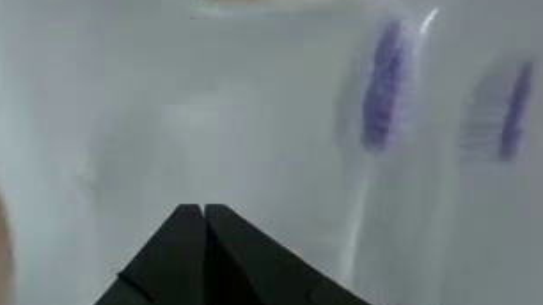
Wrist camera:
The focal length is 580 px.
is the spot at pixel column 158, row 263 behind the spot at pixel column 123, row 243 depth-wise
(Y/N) N
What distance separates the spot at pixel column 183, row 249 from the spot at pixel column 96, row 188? 76 millimetres
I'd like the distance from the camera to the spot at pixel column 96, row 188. 152 millimetres
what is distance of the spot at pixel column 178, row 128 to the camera 160 millimetres
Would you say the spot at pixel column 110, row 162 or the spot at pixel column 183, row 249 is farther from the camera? the spot at pixel column 110, row 162
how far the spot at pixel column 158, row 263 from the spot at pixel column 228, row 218 22 millimetres
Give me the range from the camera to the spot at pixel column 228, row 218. 99 millimetres
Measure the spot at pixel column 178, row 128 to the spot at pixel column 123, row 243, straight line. 35 millimetres
